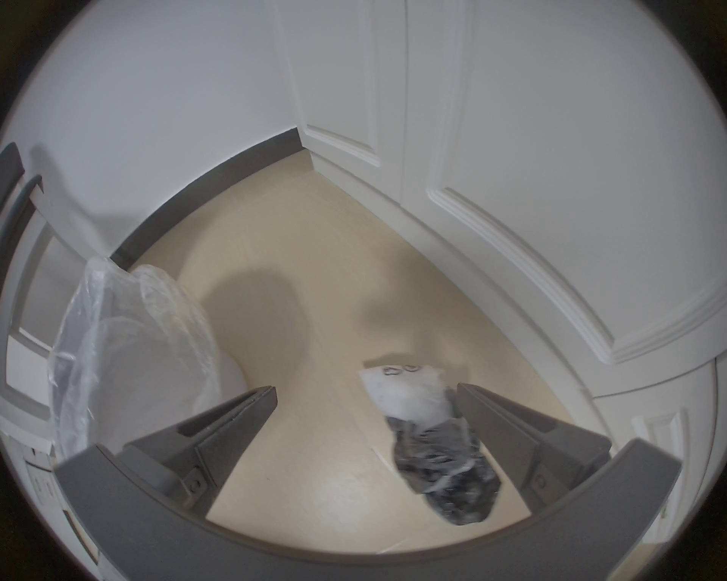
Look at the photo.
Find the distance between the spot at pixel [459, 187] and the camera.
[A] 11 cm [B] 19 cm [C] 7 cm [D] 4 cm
[B] 19 cm
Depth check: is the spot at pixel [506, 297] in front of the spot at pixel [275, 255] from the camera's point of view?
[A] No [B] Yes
[B] Yes
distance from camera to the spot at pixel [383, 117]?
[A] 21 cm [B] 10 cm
[A] 21 cm
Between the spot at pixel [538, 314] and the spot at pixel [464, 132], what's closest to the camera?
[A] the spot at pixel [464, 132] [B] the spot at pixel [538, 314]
[A] the spot at pixel [464, 132]
